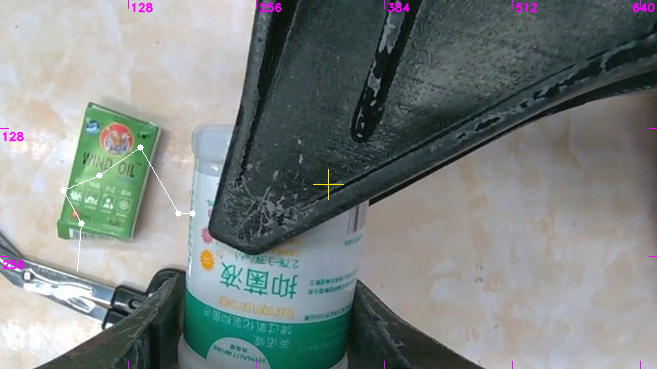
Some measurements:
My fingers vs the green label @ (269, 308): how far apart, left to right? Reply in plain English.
2 millimeters right to line up with the green label @ (269, 308).
